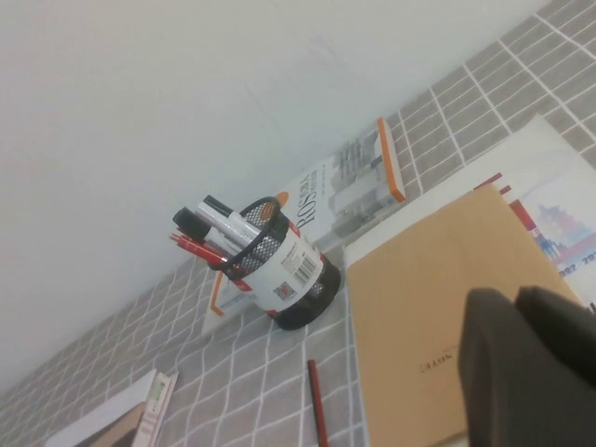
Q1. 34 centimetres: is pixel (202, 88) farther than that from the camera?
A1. yes

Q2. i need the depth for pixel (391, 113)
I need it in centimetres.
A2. 77.3 centimetres

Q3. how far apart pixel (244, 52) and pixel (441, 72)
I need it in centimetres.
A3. 26.1 centimetres

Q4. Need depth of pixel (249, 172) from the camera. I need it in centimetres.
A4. 83.7 centimetres

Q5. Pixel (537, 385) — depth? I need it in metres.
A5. 0.077 metres

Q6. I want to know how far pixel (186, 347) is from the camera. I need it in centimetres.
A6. 67.8 centimetres

